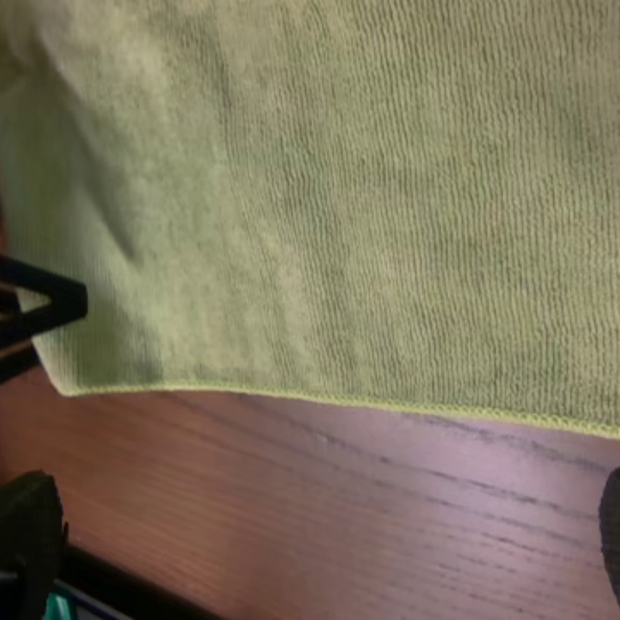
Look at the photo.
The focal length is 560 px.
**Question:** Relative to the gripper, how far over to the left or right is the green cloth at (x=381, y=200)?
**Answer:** Right 19 mm.

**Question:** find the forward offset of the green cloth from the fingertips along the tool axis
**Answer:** Approximately 117 mm.

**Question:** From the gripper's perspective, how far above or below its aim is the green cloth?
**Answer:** Up 25 mm.

